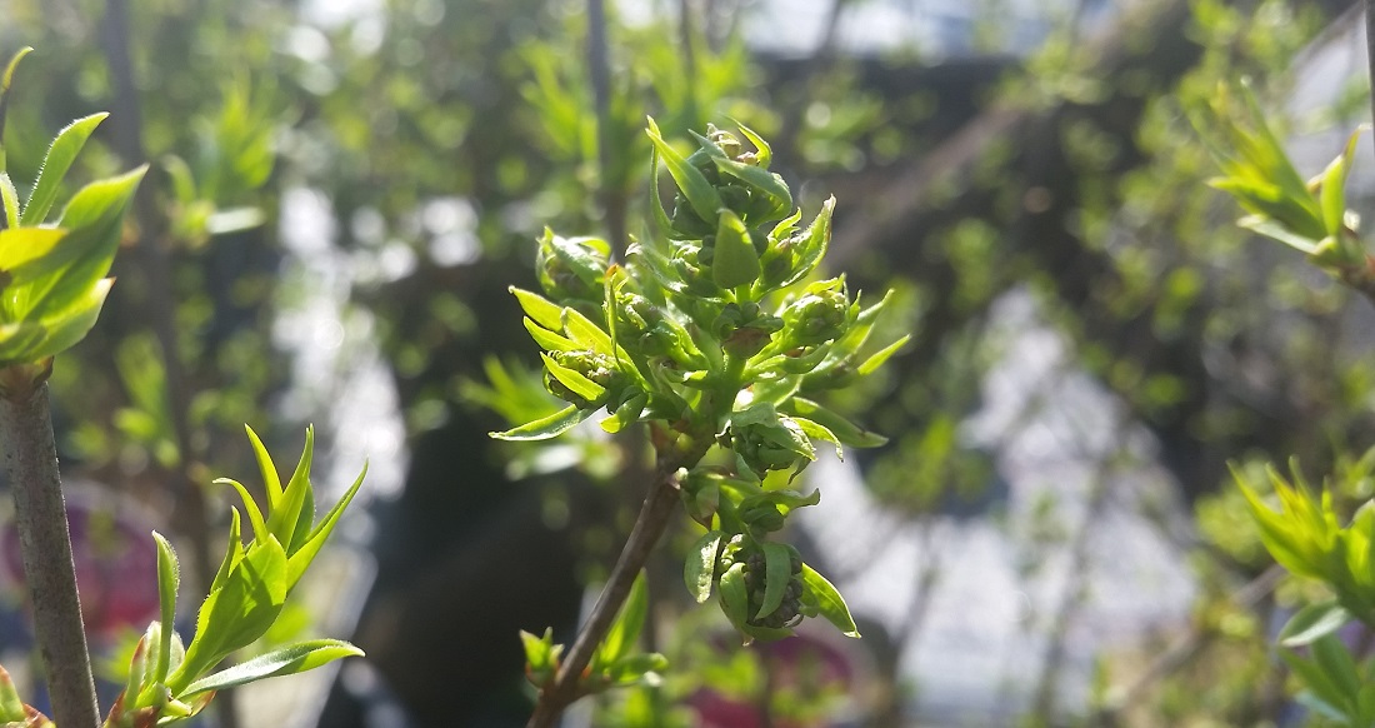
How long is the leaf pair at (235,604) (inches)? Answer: About 1.6 in
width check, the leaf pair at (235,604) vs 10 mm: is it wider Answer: Yes
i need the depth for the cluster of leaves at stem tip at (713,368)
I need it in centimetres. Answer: About 13.7 cm
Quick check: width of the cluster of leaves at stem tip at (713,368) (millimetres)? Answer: About 49 mm
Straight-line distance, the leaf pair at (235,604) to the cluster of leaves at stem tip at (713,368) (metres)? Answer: About 0.063 m
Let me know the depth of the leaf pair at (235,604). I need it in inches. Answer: About 5.4 in
